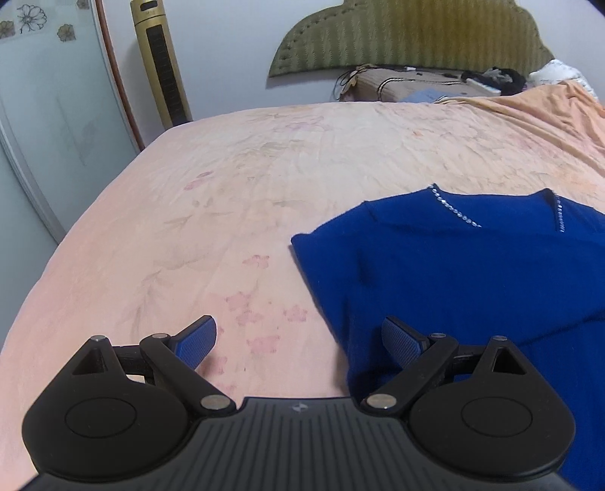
Q: Which sits closer to the camera, the point at x=496, y=126 or the point at x=388, y=180, in this frame? Answer in a sentence.
A: The point at x=388, y=180 sits closer.
Q: Which would the camera see as farther away: the point at x=159, y=175 or the point at x=383, y=284? Answer in a sentence.
A: The point at x=159, y=175, it's more distant.
Q: The point at x=125, y=95 — depth, in mm? Tell me briefly.
A: 1054 mm.
Q: Which is further into the scene, the point at x=479, y=88 or the point at x=388, y=198? Tell me briefly.
A: the point at x=479, y=88
Q: From the point at x=383, y=284, how far is the point at x=125, y=95, in mm? Tell me briefly.
A: Best guess: 1478 mm.
